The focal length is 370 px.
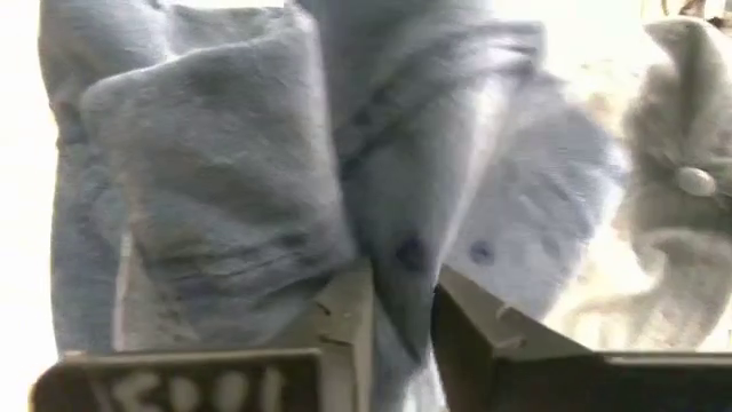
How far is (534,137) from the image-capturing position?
129 mm

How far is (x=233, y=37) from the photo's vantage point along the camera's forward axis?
0.110m

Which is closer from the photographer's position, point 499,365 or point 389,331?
point 499,365

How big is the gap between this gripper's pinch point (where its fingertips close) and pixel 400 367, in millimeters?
26

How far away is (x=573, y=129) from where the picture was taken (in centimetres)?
13.0

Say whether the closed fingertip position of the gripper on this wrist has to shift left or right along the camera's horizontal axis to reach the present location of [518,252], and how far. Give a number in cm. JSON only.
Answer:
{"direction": "right", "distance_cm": 4.0}

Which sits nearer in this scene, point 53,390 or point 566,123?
point 53,390

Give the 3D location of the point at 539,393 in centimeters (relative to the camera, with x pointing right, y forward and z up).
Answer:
(2.1, 4.6, -2.3)

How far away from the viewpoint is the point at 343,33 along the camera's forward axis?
110mm

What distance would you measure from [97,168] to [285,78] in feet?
0.224

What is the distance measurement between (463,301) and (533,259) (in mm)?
61

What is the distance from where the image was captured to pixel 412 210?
9.8 centimetres

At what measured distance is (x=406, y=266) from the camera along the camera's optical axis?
0.096m

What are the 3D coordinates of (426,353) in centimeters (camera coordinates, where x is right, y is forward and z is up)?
(1.5, 9.5, -3.7)

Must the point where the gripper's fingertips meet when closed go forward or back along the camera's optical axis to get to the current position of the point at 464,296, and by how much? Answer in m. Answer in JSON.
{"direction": "back", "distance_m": 0.031}

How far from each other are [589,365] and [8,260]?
0.359 meters

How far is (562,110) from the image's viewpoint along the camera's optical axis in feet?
0.429

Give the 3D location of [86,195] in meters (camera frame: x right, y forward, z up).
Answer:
(-0.090, 0.117, 0.005)

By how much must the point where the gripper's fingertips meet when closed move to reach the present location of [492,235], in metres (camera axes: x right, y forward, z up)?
(0.030, 0.012, 0.011)

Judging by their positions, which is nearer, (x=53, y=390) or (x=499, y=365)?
(x=53, y=390)

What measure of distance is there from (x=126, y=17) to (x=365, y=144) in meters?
0.079

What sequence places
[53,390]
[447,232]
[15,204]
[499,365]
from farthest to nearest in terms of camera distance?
[15,204]
[447,232]
[499,365]
[53,390]

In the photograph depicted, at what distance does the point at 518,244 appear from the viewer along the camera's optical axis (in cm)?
12.4

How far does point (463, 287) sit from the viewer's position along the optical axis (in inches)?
3.30

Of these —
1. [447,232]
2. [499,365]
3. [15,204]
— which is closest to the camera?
[499,365]

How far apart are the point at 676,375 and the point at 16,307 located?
1.223 ft
